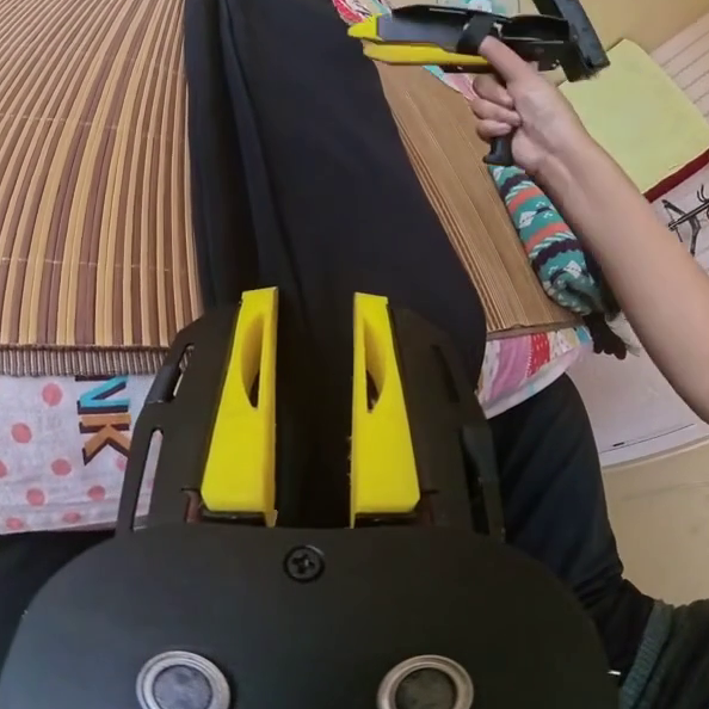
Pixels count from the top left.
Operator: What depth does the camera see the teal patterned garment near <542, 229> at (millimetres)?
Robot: 593 millimetres
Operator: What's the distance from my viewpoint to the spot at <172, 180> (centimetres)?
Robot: 16.2 centimetres
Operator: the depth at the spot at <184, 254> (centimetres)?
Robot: 15.7 centimetres
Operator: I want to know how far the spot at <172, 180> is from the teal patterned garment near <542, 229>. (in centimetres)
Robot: 66.8 centimetres
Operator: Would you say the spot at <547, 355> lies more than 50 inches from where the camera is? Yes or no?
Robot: No
